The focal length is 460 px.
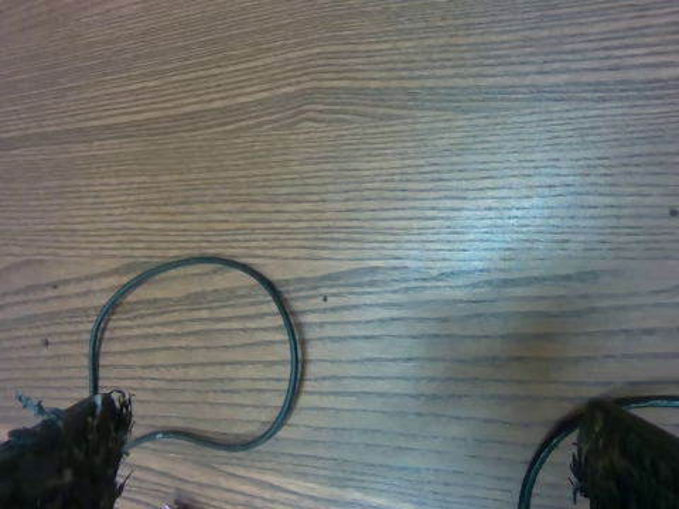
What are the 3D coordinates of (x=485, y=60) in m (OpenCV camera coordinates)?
(0.075, -0.099, 0.229)

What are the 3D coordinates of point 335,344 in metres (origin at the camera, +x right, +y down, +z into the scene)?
(-0.002, 0.049, 0.251)

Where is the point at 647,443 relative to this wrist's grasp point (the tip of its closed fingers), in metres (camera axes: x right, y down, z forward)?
(0.046, -0.004, -0.023)

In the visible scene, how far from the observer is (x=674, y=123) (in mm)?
198

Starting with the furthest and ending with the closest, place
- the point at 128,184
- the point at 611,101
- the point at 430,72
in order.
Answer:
the point at 128,184 → the point at 430,72 → the point at 611,101

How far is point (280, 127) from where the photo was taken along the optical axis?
0.270 metres

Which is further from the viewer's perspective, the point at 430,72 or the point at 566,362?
the point at 430,72

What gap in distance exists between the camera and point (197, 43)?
0.969 feet

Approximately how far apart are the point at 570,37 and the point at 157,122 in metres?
0.247

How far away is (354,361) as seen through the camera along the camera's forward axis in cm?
24.7

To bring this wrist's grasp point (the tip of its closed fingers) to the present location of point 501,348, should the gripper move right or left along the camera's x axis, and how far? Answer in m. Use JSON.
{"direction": "right", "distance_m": 0.075}

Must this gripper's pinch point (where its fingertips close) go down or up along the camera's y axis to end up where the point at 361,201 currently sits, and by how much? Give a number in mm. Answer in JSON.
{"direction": "up", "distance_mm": 63}

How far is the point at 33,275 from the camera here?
1.105 feet

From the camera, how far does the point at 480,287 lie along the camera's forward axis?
0.738ft

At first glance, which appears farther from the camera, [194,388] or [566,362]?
[194,388]

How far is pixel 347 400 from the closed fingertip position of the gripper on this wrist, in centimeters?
15.8

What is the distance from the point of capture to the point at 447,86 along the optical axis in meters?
0.236

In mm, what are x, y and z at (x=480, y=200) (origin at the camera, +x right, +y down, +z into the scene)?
(71, -27, 227)

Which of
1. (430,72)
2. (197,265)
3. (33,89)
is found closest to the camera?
(430,72)

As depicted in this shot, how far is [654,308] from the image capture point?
0.648 feet

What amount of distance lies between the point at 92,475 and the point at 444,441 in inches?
7.19

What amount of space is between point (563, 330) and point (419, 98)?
0.451 ft

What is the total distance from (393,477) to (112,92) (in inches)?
11.93

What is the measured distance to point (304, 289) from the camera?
0.259 meters

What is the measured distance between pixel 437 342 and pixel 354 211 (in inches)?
3.25

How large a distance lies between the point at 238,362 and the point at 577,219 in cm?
19.9

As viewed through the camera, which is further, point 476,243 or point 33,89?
point 33,89
